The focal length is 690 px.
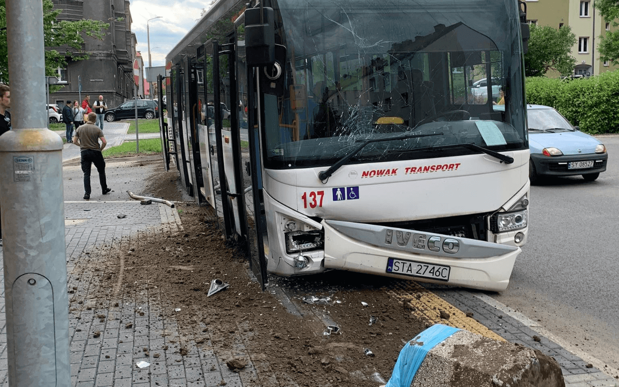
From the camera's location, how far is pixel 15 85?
313 cm

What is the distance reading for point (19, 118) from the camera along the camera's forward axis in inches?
124

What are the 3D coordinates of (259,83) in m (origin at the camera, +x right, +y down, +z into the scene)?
(-0.43, -0.94, 5.89)

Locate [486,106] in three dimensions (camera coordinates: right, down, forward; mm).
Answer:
(1621, -800, 6281)

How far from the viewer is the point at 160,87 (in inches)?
717

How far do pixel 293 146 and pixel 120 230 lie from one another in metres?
5.37

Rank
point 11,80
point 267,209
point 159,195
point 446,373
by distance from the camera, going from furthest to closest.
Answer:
point 159,195
point 267,209
point 446,373
point 11,80

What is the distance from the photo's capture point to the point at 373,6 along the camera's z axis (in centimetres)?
599

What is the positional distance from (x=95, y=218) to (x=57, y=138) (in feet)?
28.7

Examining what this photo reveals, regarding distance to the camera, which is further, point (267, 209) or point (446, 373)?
point (267, 209)

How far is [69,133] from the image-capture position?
32812 mm

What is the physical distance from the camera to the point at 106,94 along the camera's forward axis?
59.1 meters

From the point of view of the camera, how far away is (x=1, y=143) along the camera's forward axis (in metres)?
3.20

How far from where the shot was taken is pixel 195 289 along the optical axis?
6848 mm

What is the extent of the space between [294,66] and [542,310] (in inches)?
120

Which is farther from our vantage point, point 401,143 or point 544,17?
point 544,17

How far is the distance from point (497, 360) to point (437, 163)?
2.60 metres

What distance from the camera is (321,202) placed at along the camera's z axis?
591cm

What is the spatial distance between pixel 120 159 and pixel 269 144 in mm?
19838

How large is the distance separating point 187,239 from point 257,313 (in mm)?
3785

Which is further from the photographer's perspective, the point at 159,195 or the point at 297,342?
the point at 159,195

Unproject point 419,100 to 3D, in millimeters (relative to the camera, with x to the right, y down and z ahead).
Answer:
(973, -825, 6062)

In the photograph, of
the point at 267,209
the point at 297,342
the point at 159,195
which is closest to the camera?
the point at 297,342
